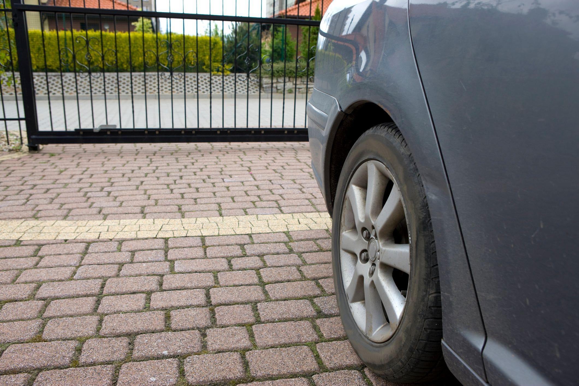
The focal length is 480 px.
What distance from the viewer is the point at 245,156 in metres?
6.43

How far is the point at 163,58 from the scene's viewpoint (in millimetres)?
20031

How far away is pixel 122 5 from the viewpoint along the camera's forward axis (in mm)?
8688

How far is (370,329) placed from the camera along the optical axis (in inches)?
72.1

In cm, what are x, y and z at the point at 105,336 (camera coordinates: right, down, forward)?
(-85, 66, 222)

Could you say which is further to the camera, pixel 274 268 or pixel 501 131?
pixel 274 268

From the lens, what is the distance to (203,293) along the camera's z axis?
265cm

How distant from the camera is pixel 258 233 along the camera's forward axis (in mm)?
3582

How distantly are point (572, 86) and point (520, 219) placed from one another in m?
0.29

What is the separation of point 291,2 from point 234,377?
89.7 feet

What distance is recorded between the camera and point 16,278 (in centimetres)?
278

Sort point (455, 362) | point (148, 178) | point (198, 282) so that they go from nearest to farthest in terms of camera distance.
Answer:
point (455, 362) → point (198, 282) → point (148, 178)

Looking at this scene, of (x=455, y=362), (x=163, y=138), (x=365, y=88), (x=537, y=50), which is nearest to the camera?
(x=537, y=50)

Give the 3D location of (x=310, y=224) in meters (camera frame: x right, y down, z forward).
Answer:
(0.17, 0.25, 3.81)

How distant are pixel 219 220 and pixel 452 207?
9.02 feet

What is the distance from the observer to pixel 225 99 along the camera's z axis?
691 inches

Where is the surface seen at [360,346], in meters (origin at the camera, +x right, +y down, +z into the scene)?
(0.28, 0.60, 1.91)

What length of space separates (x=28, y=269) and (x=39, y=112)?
1152cm

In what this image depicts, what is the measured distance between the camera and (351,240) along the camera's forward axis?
2.04m

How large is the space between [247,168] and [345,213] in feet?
12.1

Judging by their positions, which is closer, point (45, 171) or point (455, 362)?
point (455, 362)

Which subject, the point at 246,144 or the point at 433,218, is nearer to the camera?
the point at 433,218

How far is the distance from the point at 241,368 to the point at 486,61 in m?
1.50
